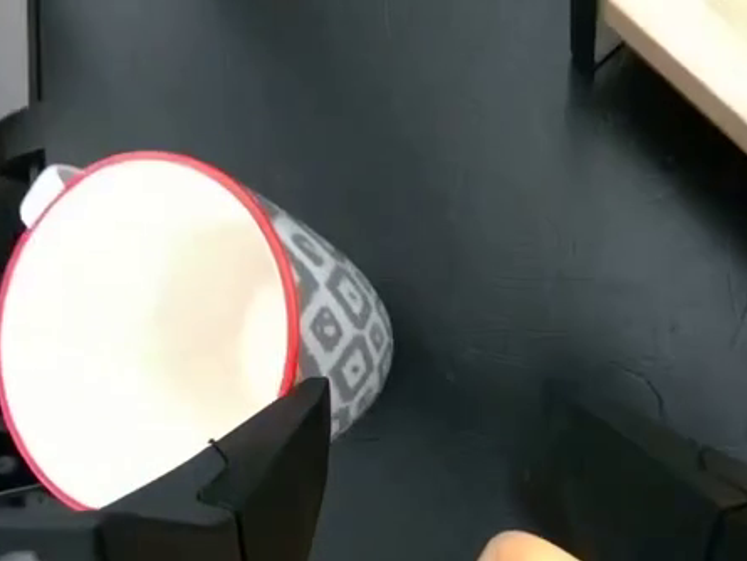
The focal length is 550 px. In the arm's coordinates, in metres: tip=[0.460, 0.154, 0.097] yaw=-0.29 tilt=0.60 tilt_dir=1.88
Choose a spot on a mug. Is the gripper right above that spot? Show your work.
Mug: at (183, 303)
Spot straight below the gripper: (505, 386)
Offset right in the image ≈ -0.078 m
Offset up in the image ≈ 0.025 m
Image right, in the arm's axes = (cos(yaw), sin(yaw)) = (cos(-0.29), sin(-0.29)) = (0.958, -0.286)
Image up, in the arm's axes = (-sin(yaw), cos(yaw)) = (0.286, 0.958)
Move = offset right × image right + offset up × image up = -0.078 × (0.958, -0.286) + 0.025 × (0.286, 0.958) = (-0.068, 0.046) m
Goal = tip + move = (0.460, 0.154) + (-0.068, 0.046) = (0.392, 0.200) m
Distance to move = √((-0.068)² + 0.046²) = 0.082 m
Lined up (within 0.02 m)? 0.082 ≥ 0.02, so no
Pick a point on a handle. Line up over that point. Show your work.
Handle: at (519, 555)
Spot straight below the gripper: (505, 386)
Offset right in the image ≈ 0.007 m
Offset up in the image ≈ -0.050 m
Image right, in the arm's axes = (cos(yaw), sin(yaw)) = (cos(-0.29), sin(-0.29)) = (0.958, -0.286)
Image up, in the arm's axes = (-sin(yaw), cos(yaw)) = (0.286, 0.958)
Move = offset right × image right + offset up × image up = 0.007 × (0.958, -0.286) + (-0.050) × (0.286, 0.958) = (-0.008, -0.050) m
Goal = tip + move = (0.460, 0.154) + (-0.008, -0.050) = (0.452, 0.104) m
Distance to move = √((-0.008)² + (-0.050)²) = 0.051 m
Lined up to begin with (within 0.02 m)? 0.051 ≥ 0.02, so no
